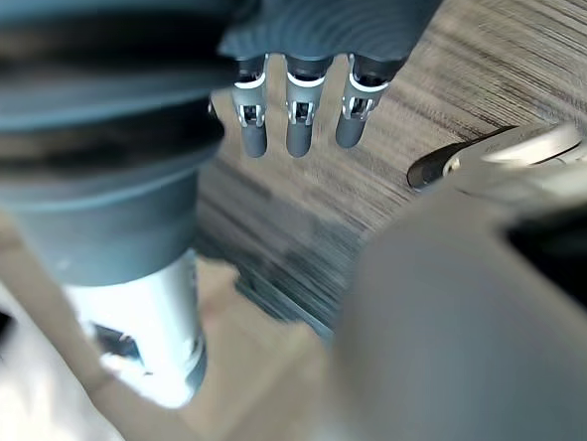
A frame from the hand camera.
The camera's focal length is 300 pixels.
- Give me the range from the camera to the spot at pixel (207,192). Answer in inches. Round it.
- I'd estimate 29 inches.
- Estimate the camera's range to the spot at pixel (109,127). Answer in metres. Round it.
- 0.05 metres.
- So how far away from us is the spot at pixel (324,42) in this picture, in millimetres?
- Roughly 70 millimetres.
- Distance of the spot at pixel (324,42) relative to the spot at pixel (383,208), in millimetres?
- approx 557 millimetres
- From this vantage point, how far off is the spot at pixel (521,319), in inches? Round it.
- Close to 5 inches.
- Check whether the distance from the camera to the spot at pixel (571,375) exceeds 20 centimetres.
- No
